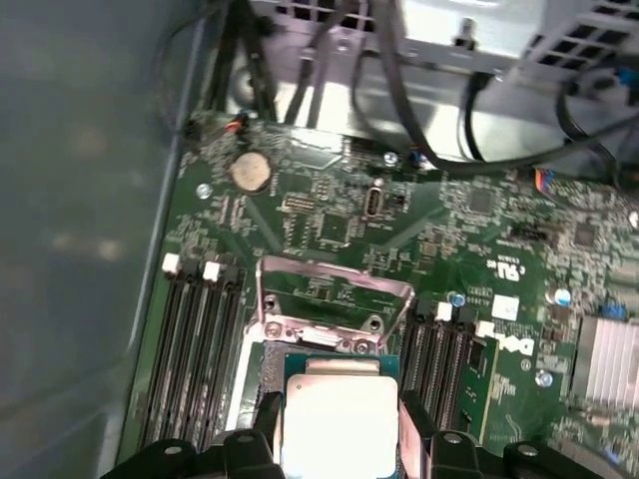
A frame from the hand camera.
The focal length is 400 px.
<question>What is the depth value of point [295, 184], in mm? Leave out the unit.</question>
<answer>213</answer>
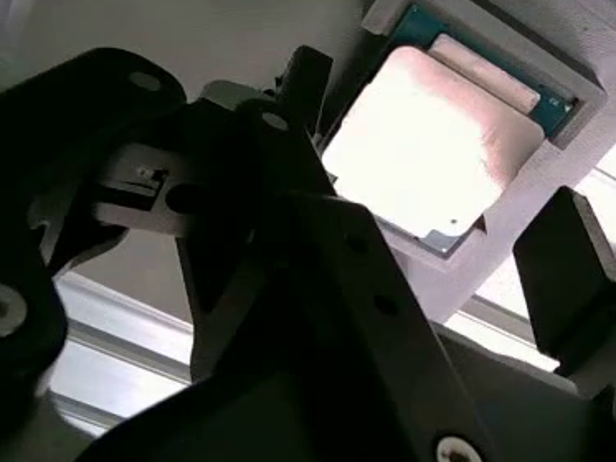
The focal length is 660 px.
<question>What is the depth value of point [488, 61], in mm? Leave out the unit.</question>
<answer>141</answer>
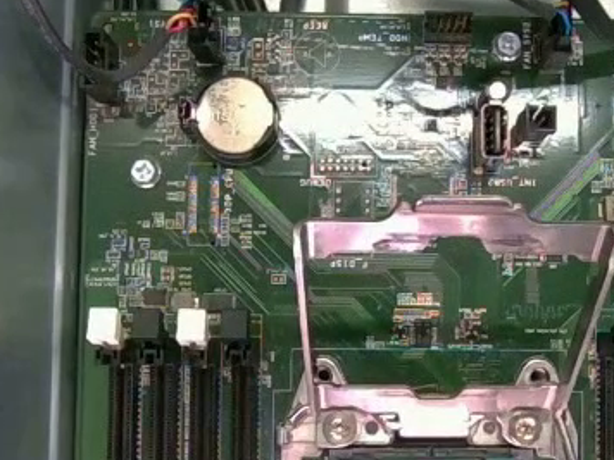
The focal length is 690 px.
<question>What is the depth value of point [366, 426], in mm? Leave out the unit.</question>
<answer>165</answer>
